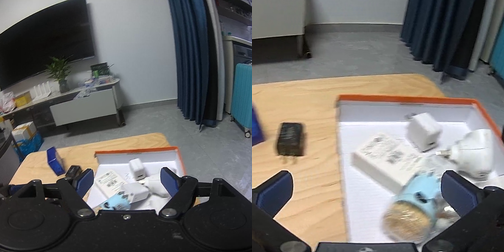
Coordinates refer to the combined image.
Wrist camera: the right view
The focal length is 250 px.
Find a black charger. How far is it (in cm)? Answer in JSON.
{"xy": [291, 139], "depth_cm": 31.0}
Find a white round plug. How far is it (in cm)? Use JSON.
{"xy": [475, 153], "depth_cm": 29.3}
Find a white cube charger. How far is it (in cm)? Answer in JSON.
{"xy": [424, 134], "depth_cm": 32.9}
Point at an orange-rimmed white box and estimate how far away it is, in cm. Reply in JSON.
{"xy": [457, 118], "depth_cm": 40.6}
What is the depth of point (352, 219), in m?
0.254
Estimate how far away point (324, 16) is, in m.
1.597
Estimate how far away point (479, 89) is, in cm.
134.5
